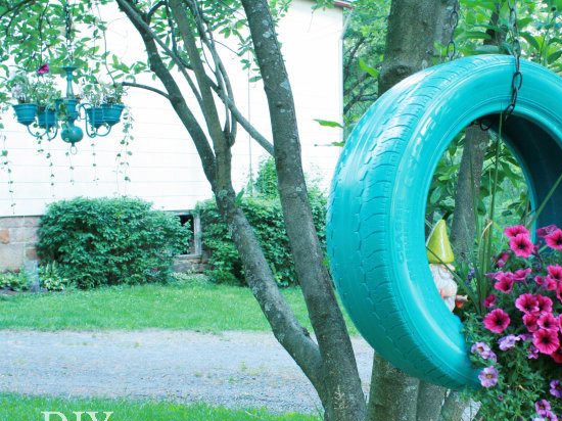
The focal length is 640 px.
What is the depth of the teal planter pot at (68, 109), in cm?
684.4
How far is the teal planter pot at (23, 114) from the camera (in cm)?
661.7
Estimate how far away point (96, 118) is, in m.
7.195
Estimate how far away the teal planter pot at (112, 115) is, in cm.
723.8
